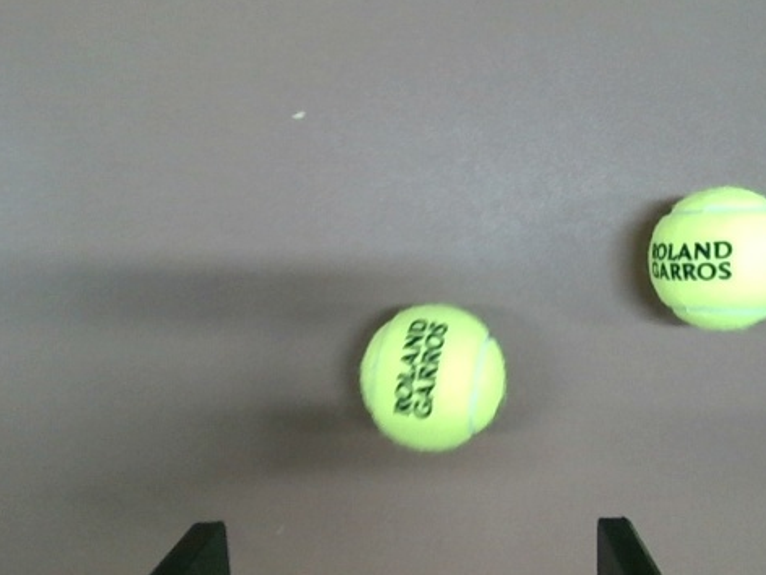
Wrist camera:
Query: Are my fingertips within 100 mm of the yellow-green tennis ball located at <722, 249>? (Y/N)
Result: N
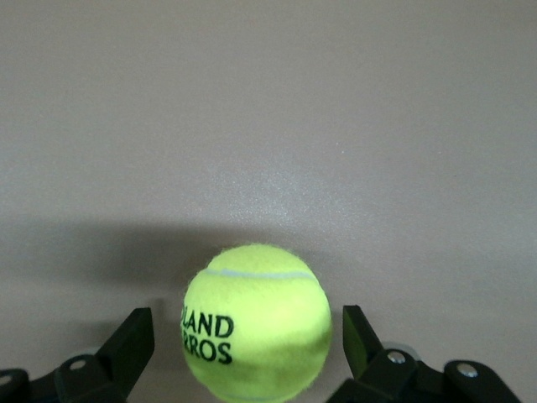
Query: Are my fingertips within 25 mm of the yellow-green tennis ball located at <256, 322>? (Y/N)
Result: N
